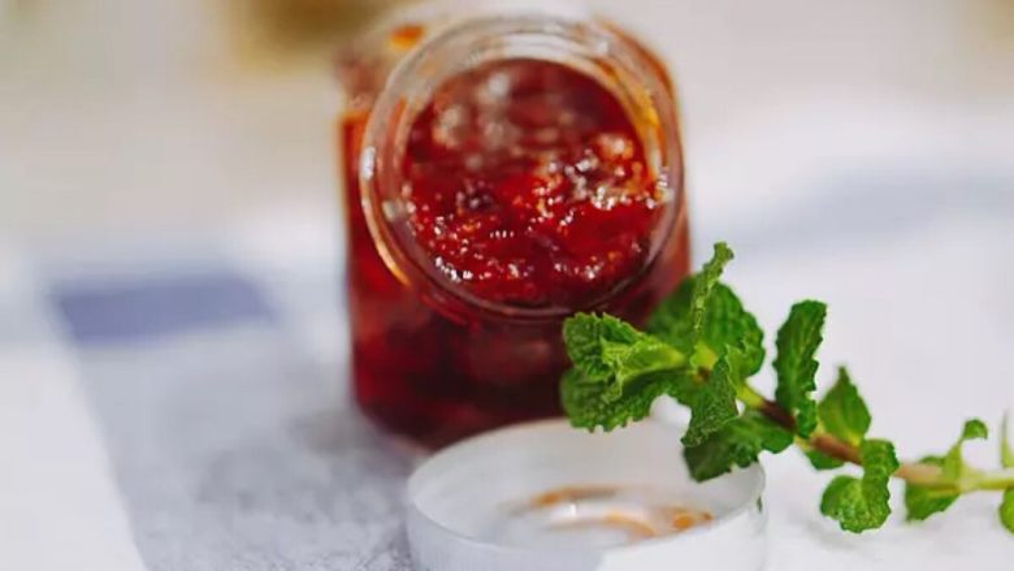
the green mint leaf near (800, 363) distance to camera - 42 centimeters.
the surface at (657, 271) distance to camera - 46 centimeters.
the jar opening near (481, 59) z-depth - 47 centimeters.
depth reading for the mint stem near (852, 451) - 43 centimeters.
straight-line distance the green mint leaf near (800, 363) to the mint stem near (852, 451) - 2 centimeters.
